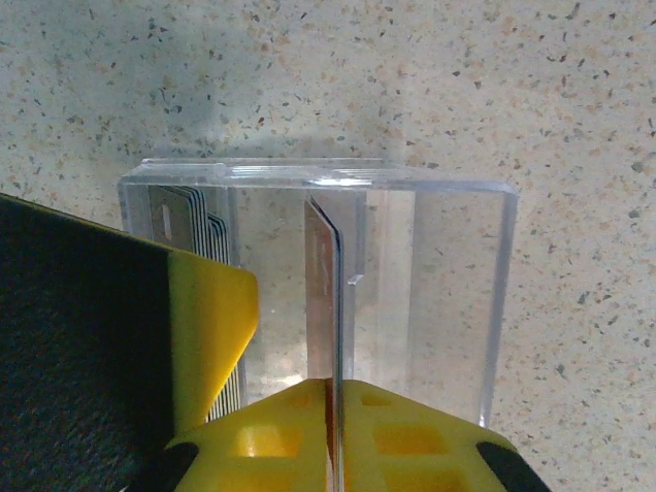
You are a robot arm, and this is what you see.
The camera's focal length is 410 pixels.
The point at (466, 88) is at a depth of 142 millimetres.
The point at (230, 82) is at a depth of 145 millimetres.
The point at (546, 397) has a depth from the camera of 171 millimetres.
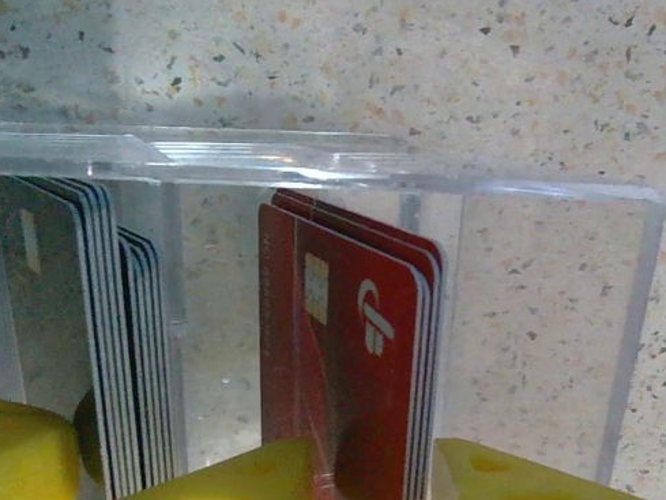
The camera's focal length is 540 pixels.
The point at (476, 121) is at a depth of 128 millimetres.
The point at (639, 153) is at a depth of 134 millimetres.
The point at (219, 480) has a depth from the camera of 74 millimetres.
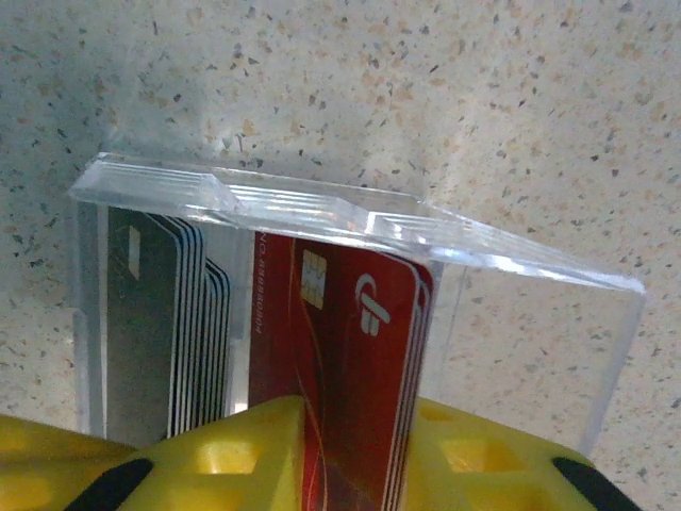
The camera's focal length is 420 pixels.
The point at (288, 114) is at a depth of 116 millimetres.
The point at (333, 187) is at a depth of 122 millimetres.
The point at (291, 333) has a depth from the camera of 95 millimetres.
